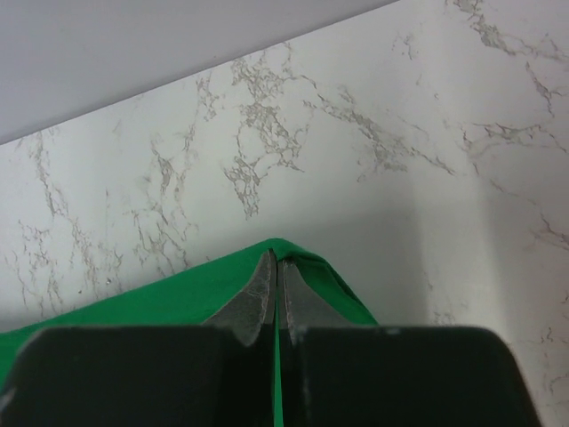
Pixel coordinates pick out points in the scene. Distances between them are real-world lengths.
**What's the distance between pixel (554, 347) and pixel (242, 61)? Answer in a sentence.**
They're about 0.291 metres apart.

**Seen from the camera, which is farther off, pixel (83, 294) or pixel (224, 308)? Tell me briefly.**
Probably pixel (83, 294).

**how much further back is pixel (242, 61) compared to pixel (428, 284)
Tell me briefly.**
0.079 metres more distance.

**How do pixel (554, 347) and pixel (58, 379) compare, which is closer to the camera? Tell me briefly.**
Closer: pixel (58, 379)

**Give me the range from the camera to pixel (51, 198). Tell me briefly.**
0.360 metres from the camera.

**In three-dimensional space, how far apart are pixel (51, 198) and pixel (224, 308)? Tell me briefly.**
Roughly 0.356 metres in a straight line.

**Using depth, how far is pixel (83, 294) from pixel (58, 379)? Tell me briefly.**
Approximately 0.342 metres.

